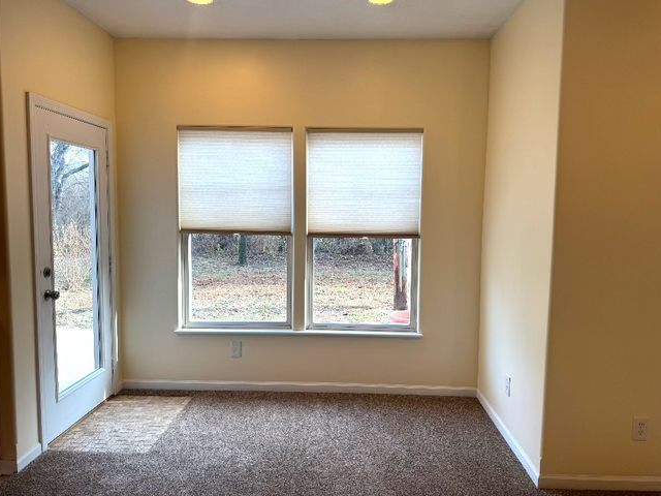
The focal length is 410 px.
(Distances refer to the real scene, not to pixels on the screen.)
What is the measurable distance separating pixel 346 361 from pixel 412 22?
2495 mm

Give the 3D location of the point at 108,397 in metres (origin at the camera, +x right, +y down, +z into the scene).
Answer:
(-1.69, 1.14, 3.10)

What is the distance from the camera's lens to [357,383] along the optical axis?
3.24 metres

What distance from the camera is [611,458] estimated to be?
2.17 metres

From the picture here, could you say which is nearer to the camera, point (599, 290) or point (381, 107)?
point (599, 290)

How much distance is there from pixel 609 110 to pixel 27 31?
308 centimetres

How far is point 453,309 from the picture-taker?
3176 millimetres

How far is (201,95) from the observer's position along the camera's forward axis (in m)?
3.06

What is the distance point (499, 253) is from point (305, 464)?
1.82 meters

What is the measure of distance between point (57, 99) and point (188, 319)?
178cm

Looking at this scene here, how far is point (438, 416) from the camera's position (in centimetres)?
289

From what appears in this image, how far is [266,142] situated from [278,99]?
32cm

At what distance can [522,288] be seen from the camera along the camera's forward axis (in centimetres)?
243

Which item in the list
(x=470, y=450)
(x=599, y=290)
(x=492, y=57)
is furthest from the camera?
(x=492, y=57)

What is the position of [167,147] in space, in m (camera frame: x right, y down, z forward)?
(-1.24, -0.77, 3.10)

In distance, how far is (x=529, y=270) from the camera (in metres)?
2.34

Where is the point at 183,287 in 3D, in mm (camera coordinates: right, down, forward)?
(-1181, 319, 3270)

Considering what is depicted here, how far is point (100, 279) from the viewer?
2.95 metres

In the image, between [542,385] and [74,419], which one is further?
[74,419]

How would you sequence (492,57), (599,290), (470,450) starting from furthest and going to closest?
(492,57), (470,450), (599,290)

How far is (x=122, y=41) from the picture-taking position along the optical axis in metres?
3.05

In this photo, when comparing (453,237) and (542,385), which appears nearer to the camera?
(542,385)

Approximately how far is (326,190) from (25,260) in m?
1.94
